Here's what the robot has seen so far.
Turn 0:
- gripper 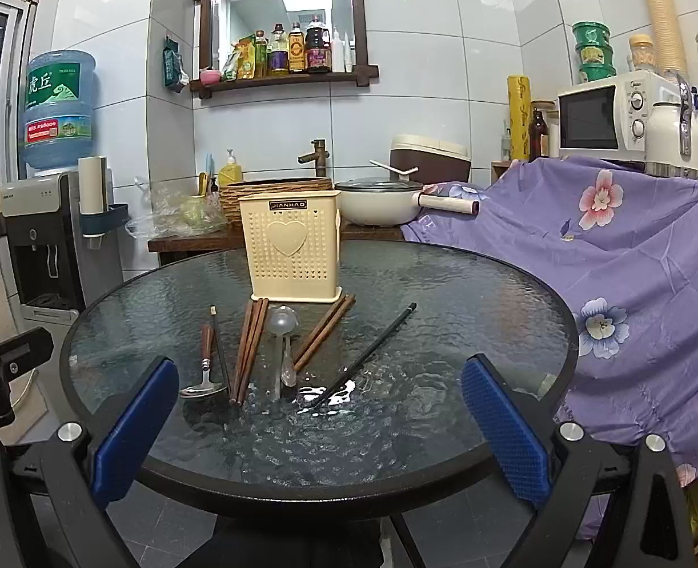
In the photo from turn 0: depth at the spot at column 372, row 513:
19.9 cm
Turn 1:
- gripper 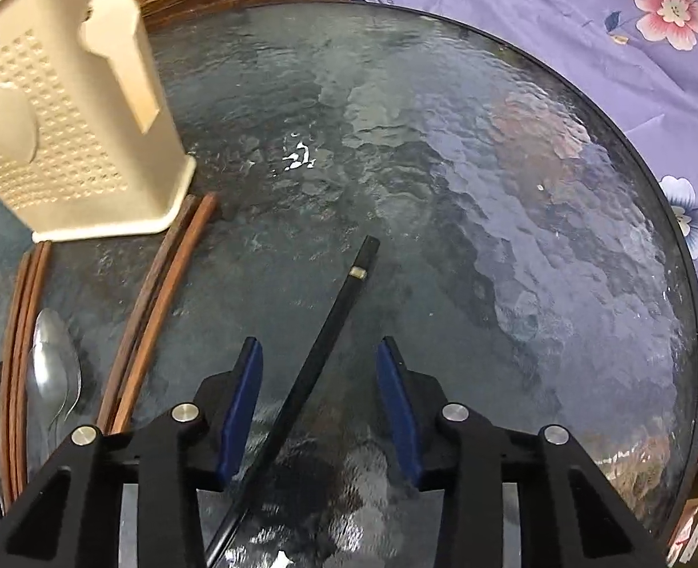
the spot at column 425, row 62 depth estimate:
27.5 cm
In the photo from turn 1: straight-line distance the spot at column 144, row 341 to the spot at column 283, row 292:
7.1 cm
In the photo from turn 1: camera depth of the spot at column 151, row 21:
42.2 cm
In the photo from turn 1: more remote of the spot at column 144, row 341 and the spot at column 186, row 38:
the spot at column 186, row 38
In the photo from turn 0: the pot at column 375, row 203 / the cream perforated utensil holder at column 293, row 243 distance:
56.0 cm
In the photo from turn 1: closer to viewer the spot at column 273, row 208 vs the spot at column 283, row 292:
the spot at column 283, row 292
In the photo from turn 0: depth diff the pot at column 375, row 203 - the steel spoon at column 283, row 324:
57.7 cm
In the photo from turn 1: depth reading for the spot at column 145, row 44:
12.7 cm
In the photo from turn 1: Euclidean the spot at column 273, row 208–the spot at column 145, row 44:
11.9 cm
